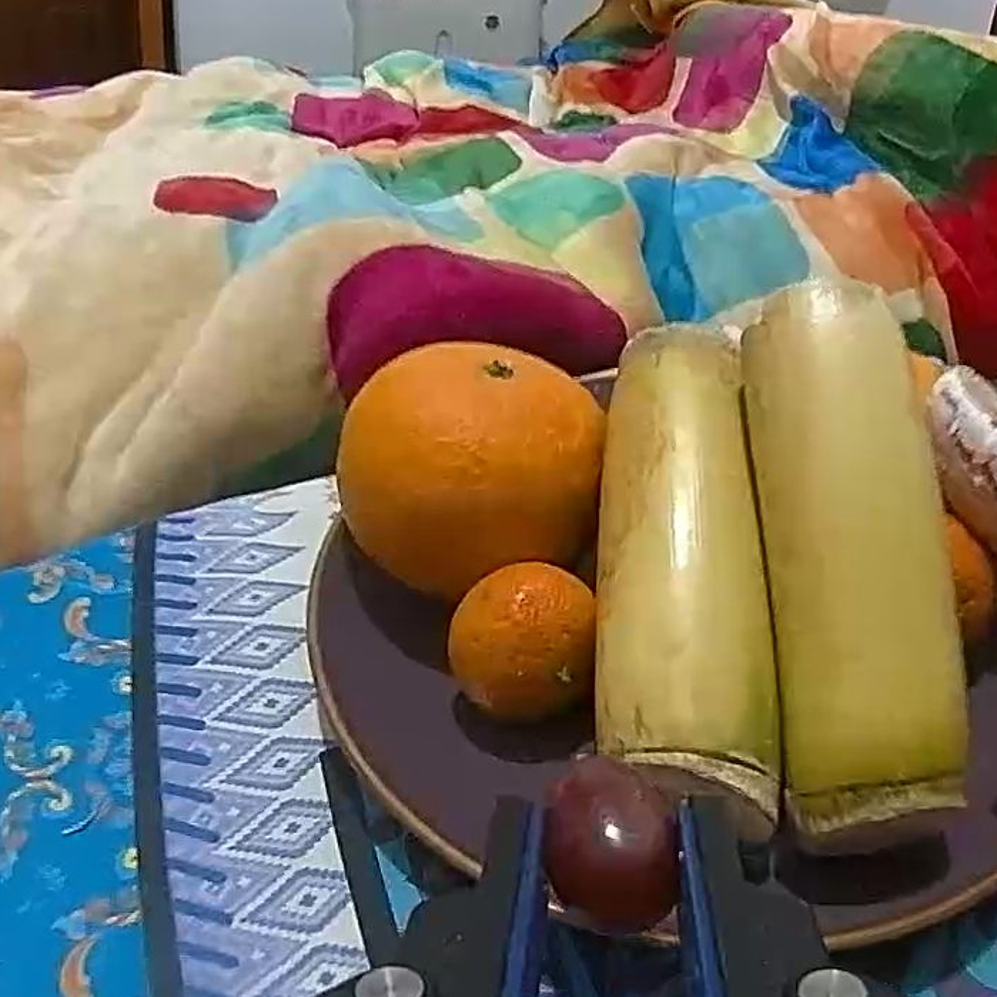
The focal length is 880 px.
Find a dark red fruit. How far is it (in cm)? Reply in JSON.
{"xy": [609, 830], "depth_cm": 11.2}
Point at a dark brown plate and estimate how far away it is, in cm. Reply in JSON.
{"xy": [411, 735], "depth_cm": 17.7}
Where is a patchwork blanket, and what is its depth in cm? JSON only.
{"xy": [7, 328], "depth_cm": 36.3}
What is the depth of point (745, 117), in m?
0.731
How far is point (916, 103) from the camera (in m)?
0.599
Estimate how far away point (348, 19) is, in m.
1.542
